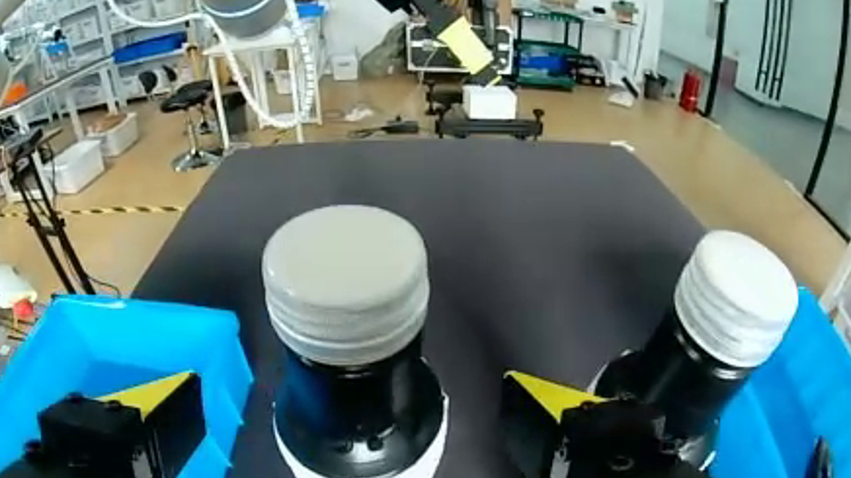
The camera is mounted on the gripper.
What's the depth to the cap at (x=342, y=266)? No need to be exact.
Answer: 9 cm
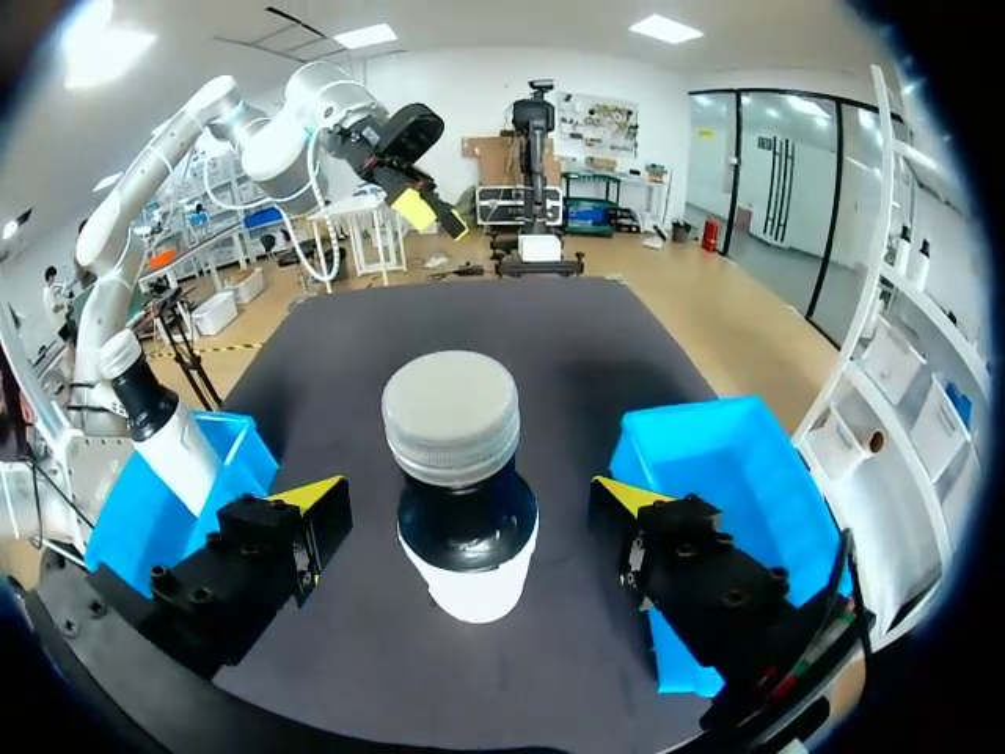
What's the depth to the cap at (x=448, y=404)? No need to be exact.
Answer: 9 cm
